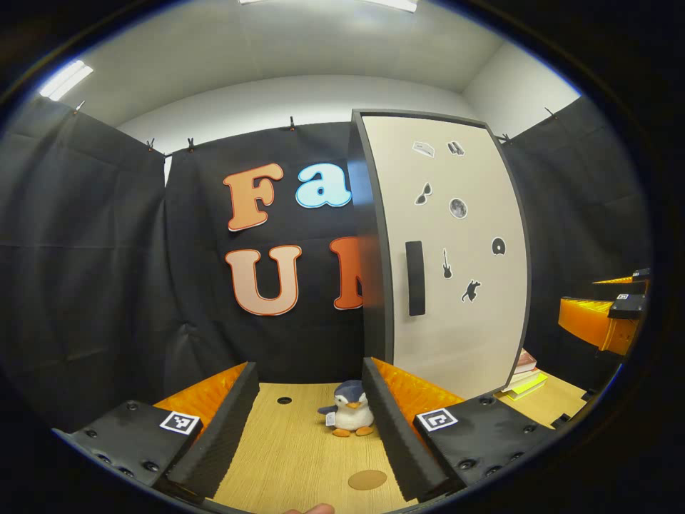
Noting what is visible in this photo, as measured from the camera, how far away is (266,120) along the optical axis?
969 mm

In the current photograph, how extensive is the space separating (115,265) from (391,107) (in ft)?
5.44

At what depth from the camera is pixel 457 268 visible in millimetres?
405

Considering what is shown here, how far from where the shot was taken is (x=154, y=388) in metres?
0.49

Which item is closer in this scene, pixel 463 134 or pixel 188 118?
pixel 463 134

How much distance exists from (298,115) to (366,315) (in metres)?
1.16

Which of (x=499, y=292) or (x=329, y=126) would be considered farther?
(x=329, y=126)

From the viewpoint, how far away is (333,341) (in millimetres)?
859

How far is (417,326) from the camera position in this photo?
0.40 metres

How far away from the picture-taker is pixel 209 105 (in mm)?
923

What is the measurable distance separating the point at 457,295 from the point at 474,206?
20.7 centimetres

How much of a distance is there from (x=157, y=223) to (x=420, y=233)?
0.99m

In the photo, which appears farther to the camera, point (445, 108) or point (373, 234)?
point (445, 108)

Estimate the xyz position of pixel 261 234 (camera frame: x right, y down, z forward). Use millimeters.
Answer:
(-330, -106, 890)

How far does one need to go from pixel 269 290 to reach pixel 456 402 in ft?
2.84

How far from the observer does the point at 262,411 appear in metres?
0.60

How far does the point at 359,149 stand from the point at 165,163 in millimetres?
1027

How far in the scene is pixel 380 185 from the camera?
0.42m

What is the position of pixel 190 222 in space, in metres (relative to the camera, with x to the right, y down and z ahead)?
(-0.662, -0.178, 0.831)

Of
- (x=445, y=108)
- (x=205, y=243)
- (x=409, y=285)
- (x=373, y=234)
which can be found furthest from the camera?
(x=445, y=108)

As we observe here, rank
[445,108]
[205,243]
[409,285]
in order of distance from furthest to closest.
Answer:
1. [445,108]
2. [205,243]
3. [409,285]

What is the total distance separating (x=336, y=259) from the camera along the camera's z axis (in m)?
0.88

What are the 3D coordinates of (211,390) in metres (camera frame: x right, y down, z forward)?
(-0.069, 0.086, 0.091)
